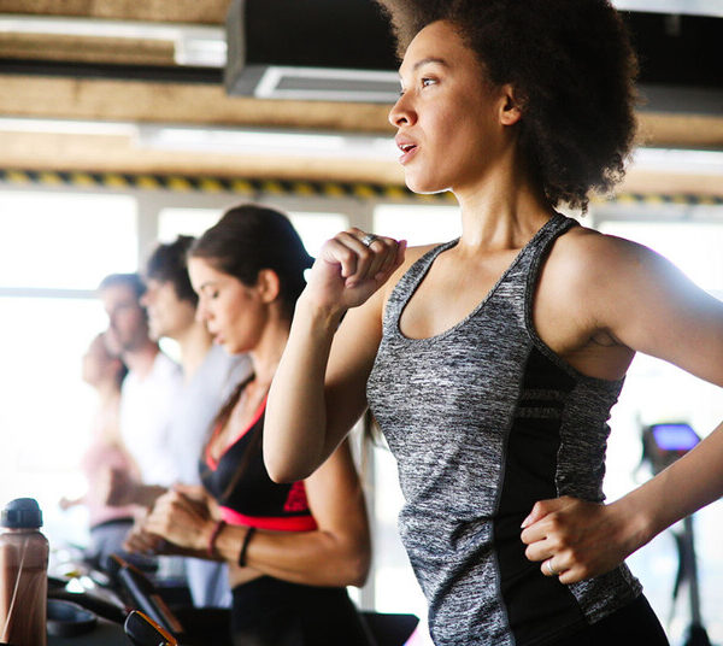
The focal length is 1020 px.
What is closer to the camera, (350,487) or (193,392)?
(350,487)

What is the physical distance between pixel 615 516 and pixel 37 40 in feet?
16.0

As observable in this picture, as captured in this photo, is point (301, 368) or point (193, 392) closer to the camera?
point (301, 368)

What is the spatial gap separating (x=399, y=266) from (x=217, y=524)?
94 cm

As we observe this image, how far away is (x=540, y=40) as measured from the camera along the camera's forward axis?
51.0 inches

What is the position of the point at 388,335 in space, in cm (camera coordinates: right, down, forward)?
(3, 2, 124)

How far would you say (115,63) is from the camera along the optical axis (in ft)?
17.8

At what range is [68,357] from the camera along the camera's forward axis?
721 cm

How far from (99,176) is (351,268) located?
6473mm

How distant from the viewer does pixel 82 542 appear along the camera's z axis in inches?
262

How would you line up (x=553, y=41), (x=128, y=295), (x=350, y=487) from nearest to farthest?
(x=553, y=41), (x=350, y=487), (x=128, y=295)

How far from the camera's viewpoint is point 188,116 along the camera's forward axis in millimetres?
6391

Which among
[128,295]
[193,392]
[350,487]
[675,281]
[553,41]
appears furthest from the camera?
[128,295]

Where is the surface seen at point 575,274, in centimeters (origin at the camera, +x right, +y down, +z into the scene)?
(23, -5, 111)

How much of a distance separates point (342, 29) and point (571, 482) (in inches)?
97.2

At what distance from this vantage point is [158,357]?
4.16 m

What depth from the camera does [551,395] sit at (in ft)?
3.62

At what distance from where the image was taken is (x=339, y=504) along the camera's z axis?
1985 mm

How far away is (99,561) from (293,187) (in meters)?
4.27

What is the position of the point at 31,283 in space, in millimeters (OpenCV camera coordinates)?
(-2317, -275, 7145)

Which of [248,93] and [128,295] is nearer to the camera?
[248,93]

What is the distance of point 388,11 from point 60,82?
15.2 feet

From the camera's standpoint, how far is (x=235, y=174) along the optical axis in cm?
740
